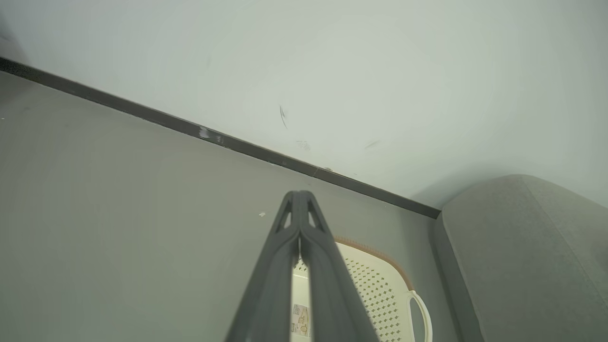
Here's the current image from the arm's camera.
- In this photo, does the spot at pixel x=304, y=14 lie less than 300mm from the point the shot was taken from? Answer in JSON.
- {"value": false}
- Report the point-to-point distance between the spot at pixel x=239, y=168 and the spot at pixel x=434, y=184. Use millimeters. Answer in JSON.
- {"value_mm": 591}
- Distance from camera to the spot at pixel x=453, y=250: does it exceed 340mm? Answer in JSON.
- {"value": true}
